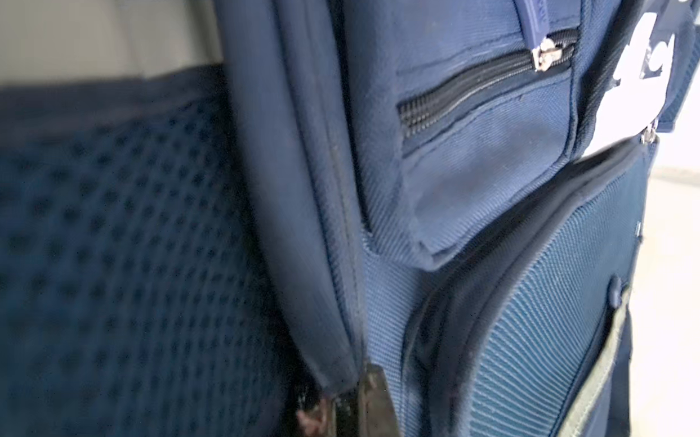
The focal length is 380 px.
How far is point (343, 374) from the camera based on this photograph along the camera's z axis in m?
0.085

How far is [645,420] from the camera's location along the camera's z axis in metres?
0.622

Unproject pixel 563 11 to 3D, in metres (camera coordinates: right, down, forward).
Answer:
(0.072, -0.066, 0.122)

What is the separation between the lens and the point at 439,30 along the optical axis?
7.6cm

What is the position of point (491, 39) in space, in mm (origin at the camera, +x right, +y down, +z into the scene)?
(36, -42, 91)

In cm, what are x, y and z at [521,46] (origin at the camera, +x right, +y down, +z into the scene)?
(4.9, -4.7, 10.5)

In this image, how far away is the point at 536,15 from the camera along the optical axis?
0.101 m

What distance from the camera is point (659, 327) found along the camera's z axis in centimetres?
63.4

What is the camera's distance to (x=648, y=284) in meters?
0.654

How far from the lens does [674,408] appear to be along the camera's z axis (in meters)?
0.605

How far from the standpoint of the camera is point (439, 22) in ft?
0.248

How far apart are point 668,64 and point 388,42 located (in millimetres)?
217

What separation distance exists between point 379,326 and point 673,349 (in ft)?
2.408

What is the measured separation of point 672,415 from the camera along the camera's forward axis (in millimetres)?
605
